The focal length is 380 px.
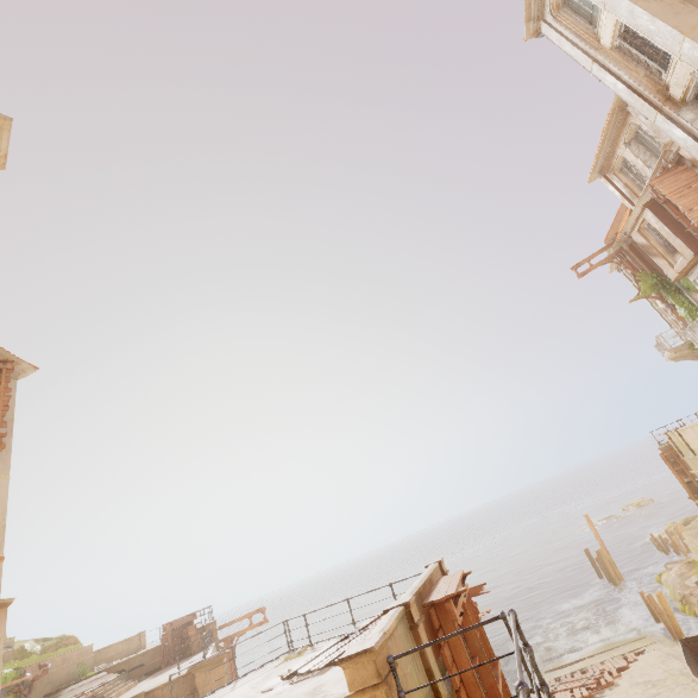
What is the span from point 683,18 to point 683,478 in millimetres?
24130

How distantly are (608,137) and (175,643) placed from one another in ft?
132

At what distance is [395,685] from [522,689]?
291 cm

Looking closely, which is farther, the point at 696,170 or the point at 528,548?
the point at 528,548

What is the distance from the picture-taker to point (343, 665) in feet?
15.9

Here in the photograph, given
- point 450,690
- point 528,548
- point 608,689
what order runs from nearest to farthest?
point 450,690, point 608,689, point 528,548

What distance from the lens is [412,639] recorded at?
6.60m

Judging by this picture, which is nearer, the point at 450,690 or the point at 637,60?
the point at 450,690

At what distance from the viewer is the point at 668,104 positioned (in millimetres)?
13139

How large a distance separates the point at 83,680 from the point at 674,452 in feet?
116

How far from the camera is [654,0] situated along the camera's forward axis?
38.9 feet

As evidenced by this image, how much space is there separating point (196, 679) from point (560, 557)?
5219cm

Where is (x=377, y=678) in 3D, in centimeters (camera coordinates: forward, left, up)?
(469, -36, -398)

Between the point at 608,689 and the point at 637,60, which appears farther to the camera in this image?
the point at 608,689

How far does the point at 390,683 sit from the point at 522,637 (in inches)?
68.6

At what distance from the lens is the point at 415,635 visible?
22.0ft

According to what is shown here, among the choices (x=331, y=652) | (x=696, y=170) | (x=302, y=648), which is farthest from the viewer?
(x=696, y=170)

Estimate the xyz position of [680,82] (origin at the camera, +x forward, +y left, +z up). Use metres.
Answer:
(12.42, -11.32, 9.08)

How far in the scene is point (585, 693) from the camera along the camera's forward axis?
15.3 meters

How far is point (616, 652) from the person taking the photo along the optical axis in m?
19.8

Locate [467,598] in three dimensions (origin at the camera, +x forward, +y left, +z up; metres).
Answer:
(10.98, -3.45, -7.15)

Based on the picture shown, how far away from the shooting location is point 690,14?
11174 millimetres

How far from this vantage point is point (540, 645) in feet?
83.4
